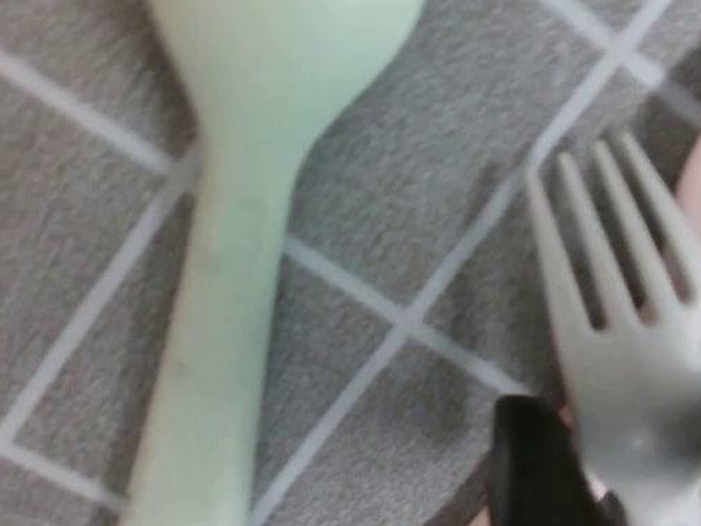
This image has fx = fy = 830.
the mint-green plastic spoon at (x=262, y=116) distance from viewpoint:
104 mm.
camera-nearest of pixel (x=382, y=431) and pixel (x=66, y=150):
Pixel (x=66, y=150).
pixel (x=448, y=461) distance from lens:
133 mm.
point-to-point distance the grey-blue plastic fork at (x=642, y=377)–the mint-green plastic spoon at (x=262, y=116):
64 mm.
the grey-blue plastic fork at (x=642, y=377) observed depth:
119 mm.
